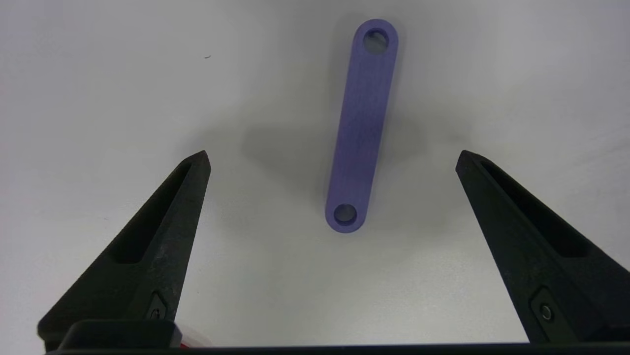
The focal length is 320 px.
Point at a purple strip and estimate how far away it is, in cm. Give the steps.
Position in the image: (370, 69)
Edges: (344, 232), (379, 19)
Span in pixels = √((379 − 344)² + (232 − 19)²) = 216 px
Real span ≈ 8.8 cm
Distance = focal length × real span / span in pixels = 320 × 8.8 / 216 = 13.0 cm
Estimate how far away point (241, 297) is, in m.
0.155
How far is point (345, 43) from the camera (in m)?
0.133
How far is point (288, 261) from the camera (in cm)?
15.1
